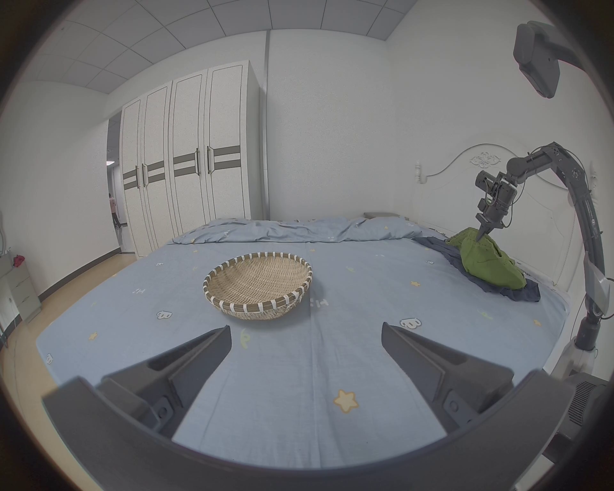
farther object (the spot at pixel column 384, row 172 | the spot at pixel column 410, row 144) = the spot at pixel column 384, row 172
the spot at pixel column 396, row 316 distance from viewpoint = 35 centimetres
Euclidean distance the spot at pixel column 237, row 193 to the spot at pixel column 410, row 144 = 176 centimetres
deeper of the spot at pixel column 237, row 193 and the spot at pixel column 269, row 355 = the spot at pixel column 237, row 193
